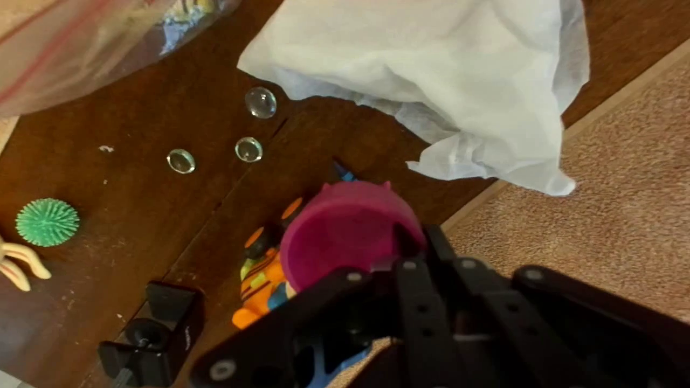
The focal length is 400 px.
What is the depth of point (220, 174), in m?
0.293
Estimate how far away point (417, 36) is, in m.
0.207
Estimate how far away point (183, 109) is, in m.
0.270
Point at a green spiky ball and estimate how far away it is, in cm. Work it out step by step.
Position in the image: (46, 219)
Edges: (47, 198), (47, 246)
Size in pixels = 246 - 198 = 48 px
True size ≈ 3.8 cm
Distance = focal length * true size / size in pixels = 400 * 3.8 / 48 = 31.7 cm
